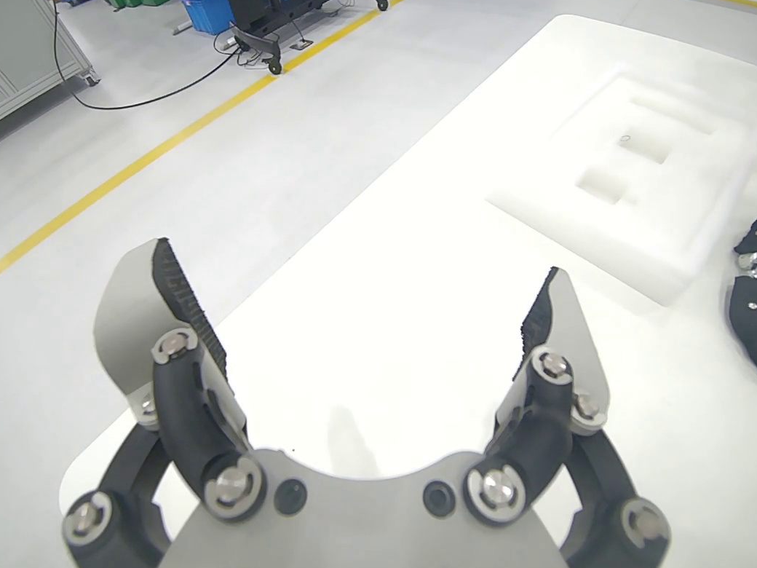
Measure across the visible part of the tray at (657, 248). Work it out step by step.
True size ~ 19.1 cm
Edges: (561, 121), (727, 219)
Size in the image = sqrt((727 - 561)**2 + (219 - 121)**2) = 193 px
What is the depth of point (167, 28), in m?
2.846
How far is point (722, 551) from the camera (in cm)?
19.9
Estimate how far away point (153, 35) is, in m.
2.805
